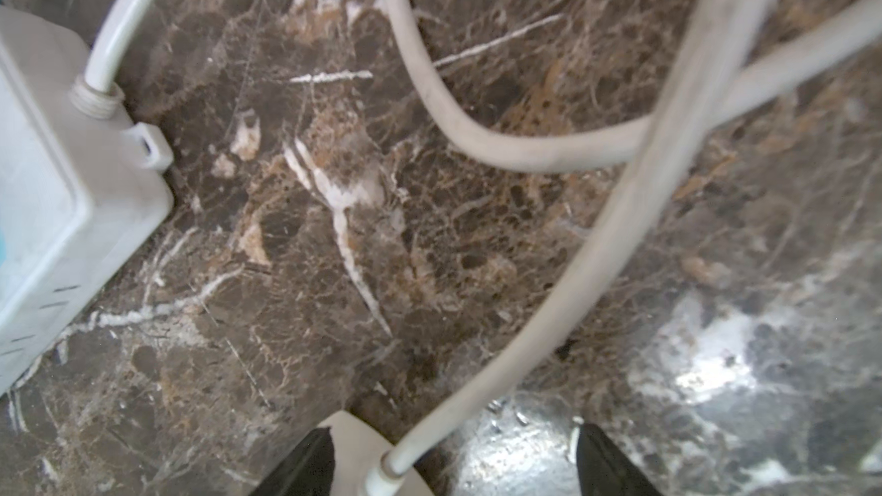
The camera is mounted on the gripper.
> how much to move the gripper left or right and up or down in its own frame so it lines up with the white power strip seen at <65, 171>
left: 12cm, up: 6cm
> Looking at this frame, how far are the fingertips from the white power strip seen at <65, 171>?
approximately 14cm
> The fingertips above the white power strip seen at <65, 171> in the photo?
no
